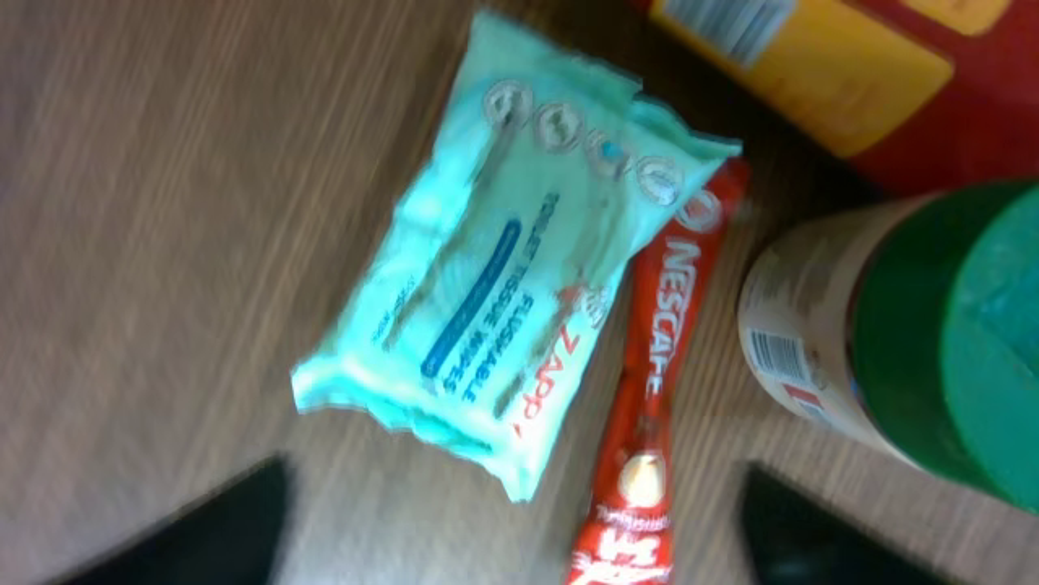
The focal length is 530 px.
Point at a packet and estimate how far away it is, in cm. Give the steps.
Position in the image: (569, 164)
Edge pixels: (425, 439), (612, 72)
Size in the image = sqrt((612 - 425)^2 + (439 - 72)^2) = 412 px
Physical size: about 11.9 cm
Depth = focal length * physical size / size in the image = 530 * 11.9 / 412 = 15.3 cm
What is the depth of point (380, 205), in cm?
17.6
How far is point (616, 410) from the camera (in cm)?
17.3
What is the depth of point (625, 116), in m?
0.147
